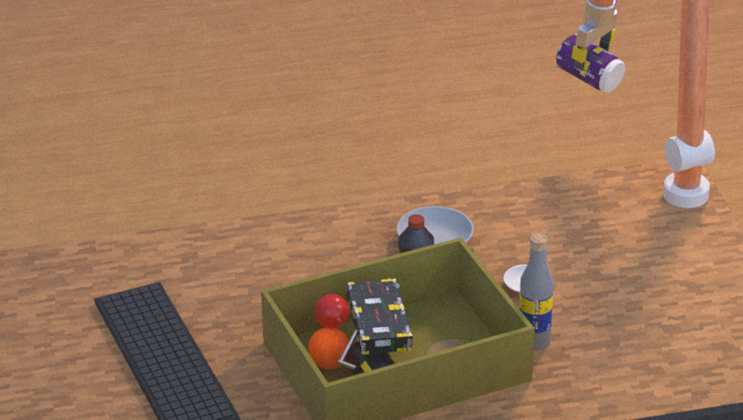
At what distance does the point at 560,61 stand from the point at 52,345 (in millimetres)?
1311

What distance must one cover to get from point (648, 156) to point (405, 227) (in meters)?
1.76

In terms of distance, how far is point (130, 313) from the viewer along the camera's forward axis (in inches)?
167.23

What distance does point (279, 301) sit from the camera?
13.615 ft

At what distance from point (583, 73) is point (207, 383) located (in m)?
1.21

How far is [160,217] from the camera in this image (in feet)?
19.22

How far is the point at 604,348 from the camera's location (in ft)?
13.71

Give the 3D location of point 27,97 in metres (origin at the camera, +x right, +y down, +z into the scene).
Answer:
(-0.951, -0.311, 6.331)

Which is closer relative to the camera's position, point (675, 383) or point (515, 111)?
point (675, 383)

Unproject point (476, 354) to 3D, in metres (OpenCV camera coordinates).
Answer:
(0.184, 0.254, 4.012)

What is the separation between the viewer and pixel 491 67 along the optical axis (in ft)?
21.14

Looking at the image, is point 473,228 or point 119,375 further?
point 473,228

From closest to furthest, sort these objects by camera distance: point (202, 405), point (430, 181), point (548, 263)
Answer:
point (202, 405), point (548, 263), point (430, 181)

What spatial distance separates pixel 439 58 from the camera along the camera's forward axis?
6.49 m

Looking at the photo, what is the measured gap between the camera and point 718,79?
20.952 ft

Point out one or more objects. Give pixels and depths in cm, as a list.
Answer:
- keyboard [164,355]: 414.3 cm
- jar [595,66]: 480.2 cm

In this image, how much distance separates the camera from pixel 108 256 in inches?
174.01

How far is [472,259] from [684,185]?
1.826 ft
